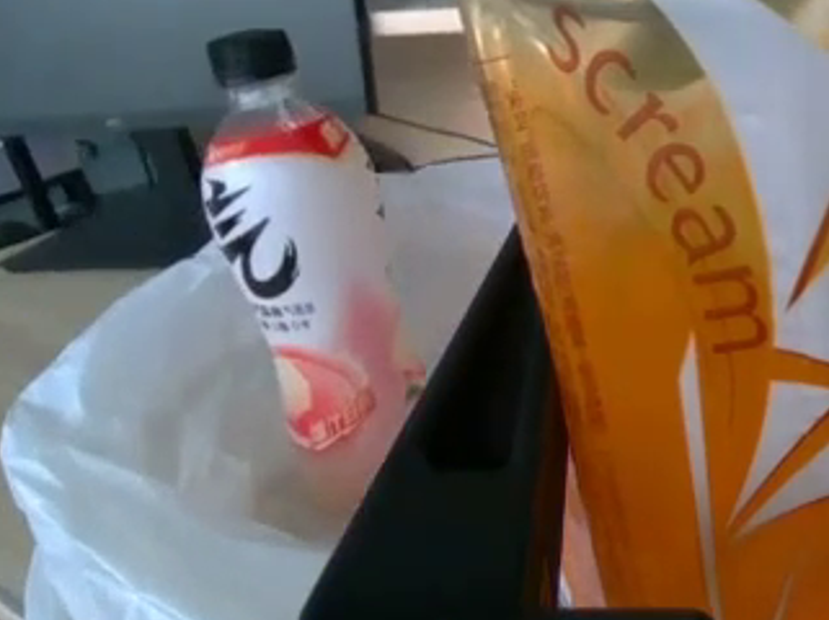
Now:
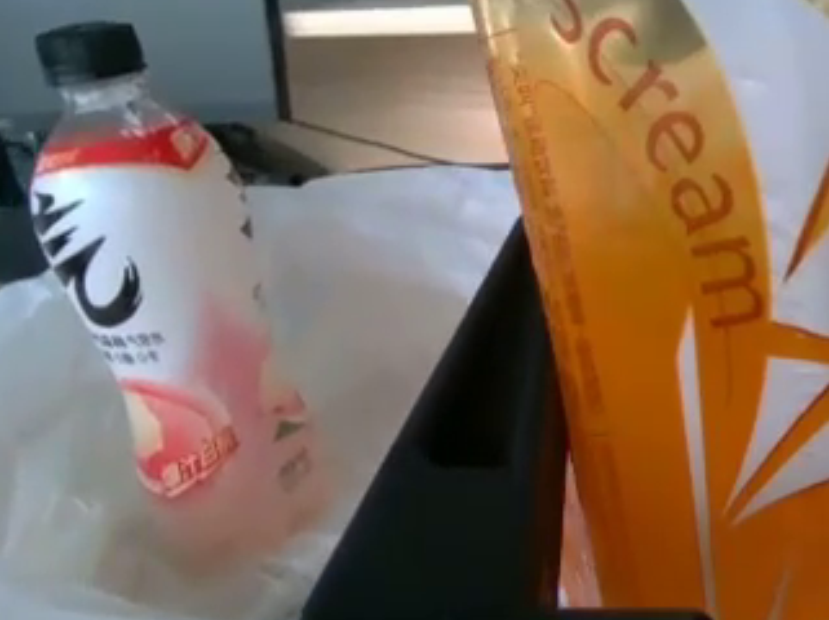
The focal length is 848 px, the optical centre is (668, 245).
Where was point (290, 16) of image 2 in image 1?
[376, 16]
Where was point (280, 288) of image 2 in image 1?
[401, 265]
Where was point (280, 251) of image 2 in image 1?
[399, 233]
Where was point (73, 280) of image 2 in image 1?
[240, 257]
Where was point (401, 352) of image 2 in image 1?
hidden
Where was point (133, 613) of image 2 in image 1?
[300, 547]
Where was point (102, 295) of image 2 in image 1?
[264, 270]
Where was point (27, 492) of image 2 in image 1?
[195, 445]
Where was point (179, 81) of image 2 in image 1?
hidden
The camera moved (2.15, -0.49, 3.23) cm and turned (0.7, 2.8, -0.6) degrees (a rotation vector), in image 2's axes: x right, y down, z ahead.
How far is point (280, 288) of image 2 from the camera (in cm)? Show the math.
Same point in image 1: (401, 265)
Lens distortion: small
Without the rotation = (401, 265) rotated by (-0.7, -2.8, 0.6) degrees = (354, 273)
Parallax in x = 354 - 280 = 74 px
Pixels from centre = 354 - 668 = -314 px
Depth = (focal length * move right - pixels from centre * move ahead) / parallax = (848 * 2.15 - (-314) * 3.23) / 74 = (1823.2 - (-1014.22)) / 74 = 2837.42 / 74 = 38.3 cm
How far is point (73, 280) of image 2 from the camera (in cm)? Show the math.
Same point in image 1: (240, 257)
Lens distortion: small
Without the rotation = (240, 257) rotated by (-0.7, -2.8, 0.6) degrees = (186, 263)
Parallax in x = 186 - 73 = 113 px
Pixels from centre = 186 - 668 = -482 px
Depth = (focal length * move right - pixels from centre * move ahead) / parallax = (848 * 2.15 - (-482) * 3.23) / 113 = (1823.2 - (-1556.86)) / 113 = 3380.06 / 113 = 29.9 cm
